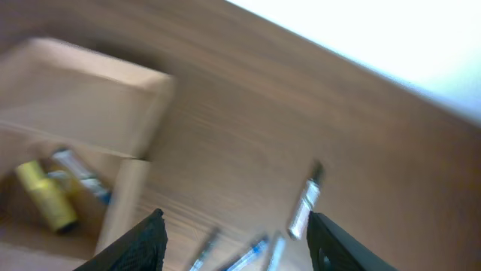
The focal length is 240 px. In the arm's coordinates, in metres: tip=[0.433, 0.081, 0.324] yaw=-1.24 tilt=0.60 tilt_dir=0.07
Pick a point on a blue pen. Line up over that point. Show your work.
Blue pen: at (252, 252)
Spot straight below the gripper: (206, 183)
Offset right in the image ≈ 0.082 m
Offset up in the image ≈ -0.117 m
Image right, in the arm's axes = (cos(yaw), sin(yaw)) = (cos(-1.24), sin(-1.24)) = (0.325, -0.946)
Image up, in the arm's axes = (-sin(yaw), cos(yaw)) = (0.946, 0.325)
Move = offset right × image right + offset up × image up = 0.082 × (0.325, -0.946) + (-0.117) × (0.946, 0.325) = (-0.084, -0.116) m
New position = tip + move = (0.433, 0.081) + (-0.084, -0.116) = (0.349, -0.035) m
Distance to move = √((-0.084)² + (-0.116)²) = 0.143 m
Lined up before moving (within 0.02 m)? 0.143 ≥ 0.02, so no
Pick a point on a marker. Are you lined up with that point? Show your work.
Marker: at (211, 240)
Spot straight below the gripper: (206, 183)
Offset right in the image ≈ 0.012 m
Offset up in the image ≈ -0.095 m
Image right, in the arm's axes = (cos(yaw), sin(yaw)) = (cos(-1.24), sin(-1.24)) = (0.325, -0.946)
Image up, in the arm's axes = (-sin(yaw), cos(yaw)) = (0.946, 0.325)
Move = offset right × image right + offset up × image up = 0.012 × (0.325, -0.946) + (-0.095) × (0.946, 0.325) = (-0.086, -0.042) m
New position = tip + move = (0.433, 0.081) + (-0.086, -0.042) = (0.347, 0.039) m
Distance to move = √((-0.086)² + (-0.042)²) = 0.096 m
Lined up (within 0.02 m)? 0.096 ≥ 0.02, so no
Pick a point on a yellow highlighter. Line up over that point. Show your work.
Yellow highlighter: at (47, 196)
Spot straight below the gripper: (206, 183)
Offset right in the image ≈ -0.232 m
Offset up in the image ≈ -0.018 m
Image right, in the arm's axes = (cos(yaw), sin(yaw)) = (cos(-1.24), sin(-1.24)) = (0.325, -0.946)
Image up, in the arm's axes = (-sin(yaw), cos(yaw)) = (0.946, 0.325)
Move = offset right × image right + offset up × image up = -0.232 × (0.325, -0.946) + (-0.018) × (0.946, 0.325) = (-0.092, 0.214) m
New position = tip + move = (0.433, 0.081) + (-0.092, 0.214) = (0.341, 0.295) m
Distance to move = √((-0.092)² + 0.214²) = 0.233 m
Lined up before moving (within 0.02 m)? 0.233 ≥ 0.02, so no
